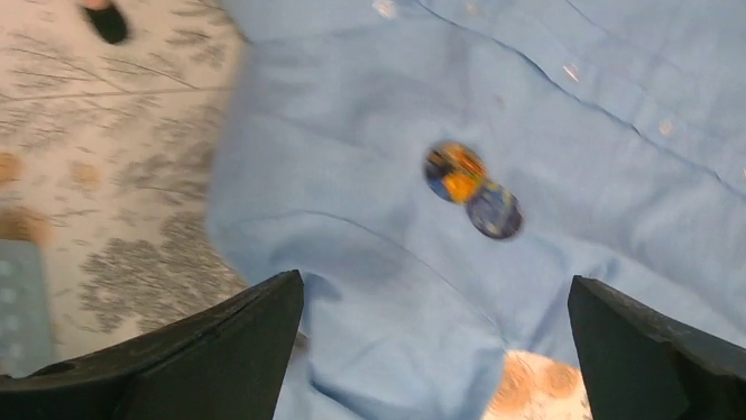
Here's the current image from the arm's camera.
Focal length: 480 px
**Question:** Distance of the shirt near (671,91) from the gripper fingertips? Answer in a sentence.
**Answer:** That's about 0.315 m.

